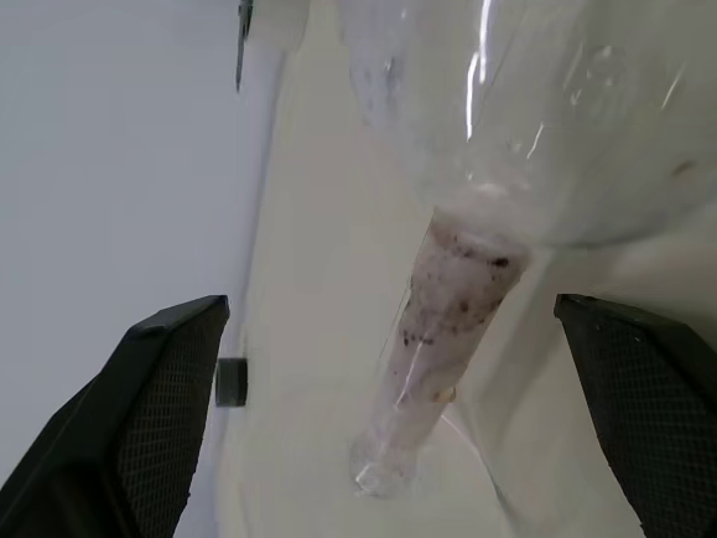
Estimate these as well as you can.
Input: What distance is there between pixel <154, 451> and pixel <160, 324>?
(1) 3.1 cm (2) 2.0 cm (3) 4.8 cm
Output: 2
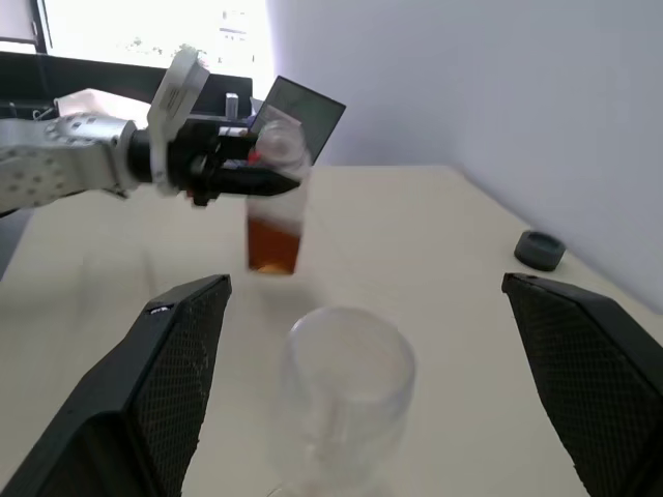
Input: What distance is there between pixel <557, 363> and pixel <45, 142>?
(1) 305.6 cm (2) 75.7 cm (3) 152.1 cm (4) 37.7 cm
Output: 4
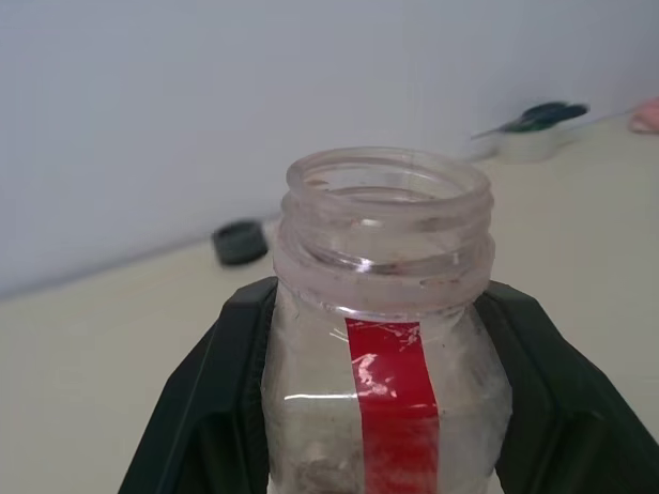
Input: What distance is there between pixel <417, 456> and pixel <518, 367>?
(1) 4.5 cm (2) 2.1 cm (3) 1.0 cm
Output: 2
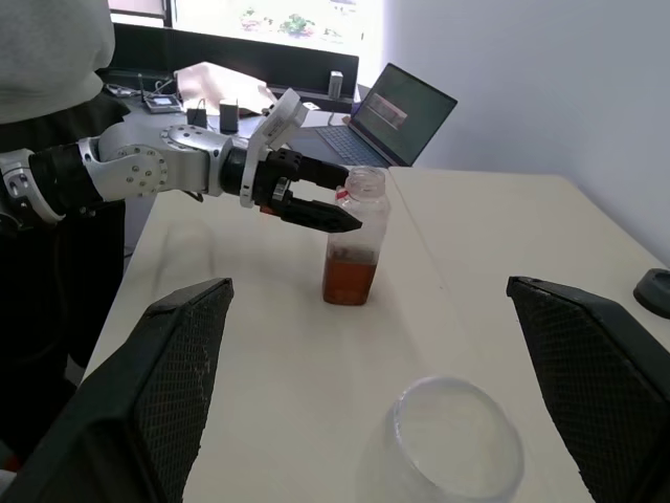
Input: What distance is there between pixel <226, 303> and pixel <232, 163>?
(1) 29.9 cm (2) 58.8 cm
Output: 1
